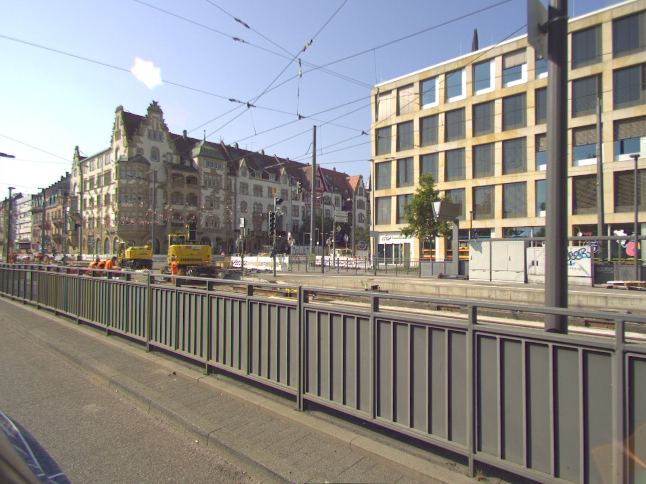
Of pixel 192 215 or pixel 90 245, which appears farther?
pixel 90 245

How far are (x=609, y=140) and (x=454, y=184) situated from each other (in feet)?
40.7

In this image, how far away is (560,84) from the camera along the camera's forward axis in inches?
80.4

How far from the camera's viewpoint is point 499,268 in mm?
16687

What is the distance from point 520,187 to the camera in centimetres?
3333

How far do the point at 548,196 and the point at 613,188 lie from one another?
110 feet

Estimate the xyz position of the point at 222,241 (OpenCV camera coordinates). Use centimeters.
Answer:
(-1804, -9, 7402)

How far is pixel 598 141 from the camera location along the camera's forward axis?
989 inches

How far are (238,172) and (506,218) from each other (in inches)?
2224

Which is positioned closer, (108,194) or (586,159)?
(586,159)

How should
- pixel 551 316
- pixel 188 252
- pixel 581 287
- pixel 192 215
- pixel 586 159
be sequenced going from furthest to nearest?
pixel 192 215 → pixel 586 159 → pixel 188 252 → pixel 581 287 → pixel 551 316

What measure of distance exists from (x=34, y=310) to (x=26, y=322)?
1.48m

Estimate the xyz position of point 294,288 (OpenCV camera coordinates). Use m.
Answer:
(-1.38, 2.23, 19.85)

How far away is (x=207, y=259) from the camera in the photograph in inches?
1016

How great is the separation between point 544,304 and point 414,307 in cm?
382

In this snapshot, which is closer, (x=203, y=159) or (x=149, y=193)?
(x=149, y=193)

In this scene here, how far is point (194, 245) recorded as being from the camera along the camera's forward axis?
89.4 ft

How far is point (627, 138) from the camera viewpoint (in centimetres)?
2815

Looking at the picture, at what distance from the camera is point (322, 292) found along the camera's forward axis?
18.1 m

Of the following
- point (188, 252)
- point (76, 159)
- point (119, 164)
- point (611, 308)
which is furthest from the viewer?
point (76, 159)

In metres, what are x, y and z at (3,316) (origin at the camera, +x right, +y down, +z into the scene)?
(-6.73, 1.52, 8.85)

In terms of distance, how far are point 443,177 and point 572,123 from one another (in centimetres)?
3793

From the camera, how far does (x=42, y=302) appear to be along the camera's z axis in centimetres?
885
